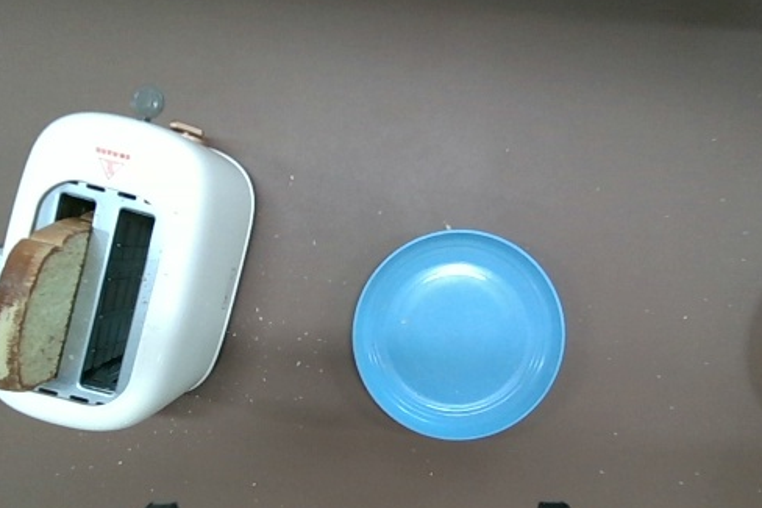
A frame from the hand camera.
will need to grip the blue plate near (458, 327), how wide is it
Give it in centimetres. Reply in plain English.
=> The true width of the blue plate near (458, 327) is 19.8 centimetres.
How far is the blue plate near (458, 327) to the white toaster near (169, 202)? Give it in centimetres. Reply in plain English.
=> From the blue plate near (458, 327) to the white toaster near (169, 202) it is 28.9 centimetres.
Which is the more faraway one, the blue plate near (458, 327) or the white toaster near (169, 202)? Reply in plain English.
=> As for the blue plate near (458, 327) and the white toaster near (169, 202), the farther away is the blue plate.
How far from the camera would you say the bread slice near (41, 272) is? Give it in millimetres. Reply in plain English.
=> The depth of the bread slice near (41, 272) is 358 millimetres.
